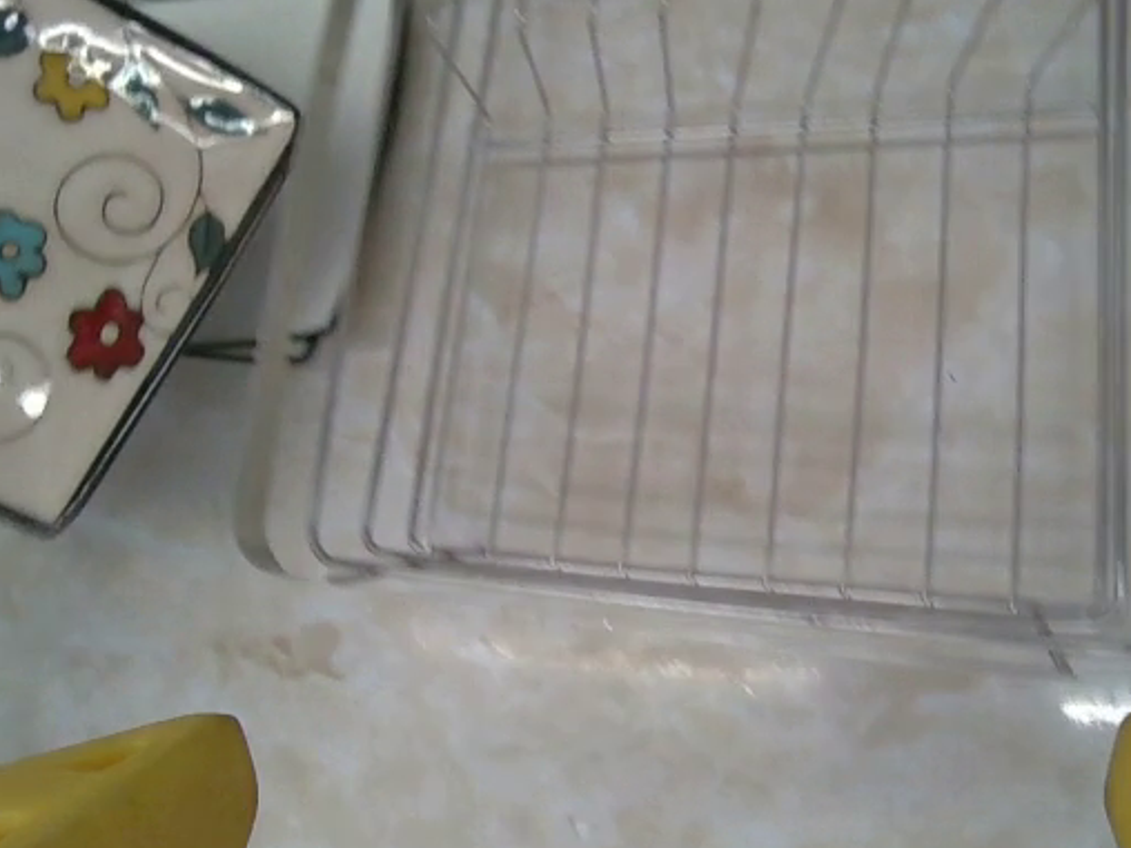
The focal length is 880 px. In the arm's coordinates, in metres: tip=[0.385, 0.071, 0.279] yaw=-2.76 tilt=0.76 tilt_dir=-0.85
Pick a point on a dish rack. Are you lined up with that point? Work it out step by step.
Dish rack: pixel (787, 301)
Going straight down, the gripper lands at: (886, 686)
Error right in the image: about -0.032 m
Error up in the image: about 0.163 m
Image right, in the arm's axes = (cos(yaw), sin(yaw)) = (cos(-2.76), sin(-2.76)) = (-0.928, -0.372)
Image up, in the arm's axes = (-sin(yaw), cos(yaw)) = (0.372, -0.928)
Move = error right * image right + error up * image up = -0.032 * (-0.928, -0.372) + 0.163 * (0.372, -0.928) = (0.090, -0.139) m
Target = tip + move = (0.385, 0.071) + (0.090, -0.139) = (0.475, -0.068) m
Distance to move = sqrt(0.090^2 + (-0.139)^2) = 0.166 m
Lined up (within 0.02 m)? 0.166 >= 0.02, so no
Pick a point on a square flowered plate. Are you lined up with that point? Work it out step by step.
Square flowered plate: pixel (123, 156)
Going straight down, the gripper lands at: (886, 686)
Error right in the image: about -0.295 m
Error up in the image: about 0.219 m
Image right, in the arm's axes = (cos(yaw), sin(yaw)) = (cos(-2.76), sin(-2.76)) = (-0.928, -0.372)
Image up, in the arm's axes = (-sin(yaw), cos(yaw)) = (0.372, -0.928)
Move = error right * image right + error up * image up = -0.295 * (-0.928, -0.372) + 0.219 * (0.372, -0.928) = (0.355, -0.093) m
Target = tip + move = (0.385, 0.071) + (0.355, -0.093) = (0.740, -0.022) m
Distance to move = sqrt(0.355^2 + (-0.093)^2) = 0.367 m
Lined up (within 0.02 m)? 0.367 >= 0.02, so no
